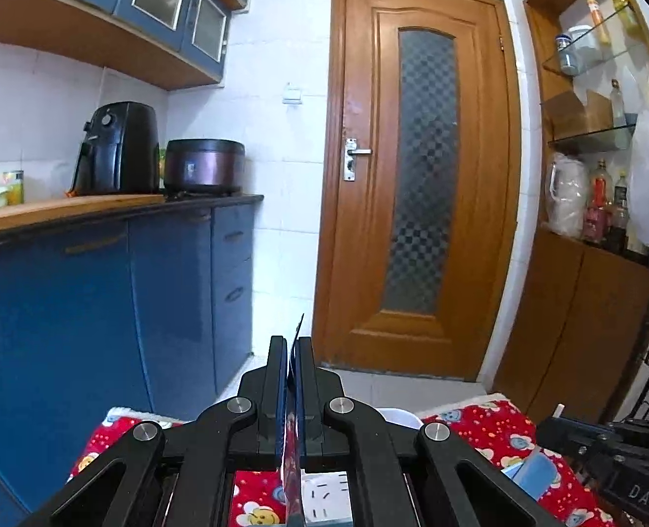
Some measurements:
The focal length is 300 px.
How far is the spot at pixel <182, 387> from where the picture was taken in mm?
796 mm
The spot at pixel <314, 100> closer than the spot at pixel <506, 460>? (yes/no)
no
how far away is the spot at pixel <349, 301> from the camera in this shot
I need it in mm.
1335 mm
If you stretched a string from the spot at pixel <314, 100> straight to the spot at pixel <349, 301>, how long would it be in mm?
885 mm
Find the distance between the spot at pixel <320, 121> and the camera. I need it in mm.
1171 mm
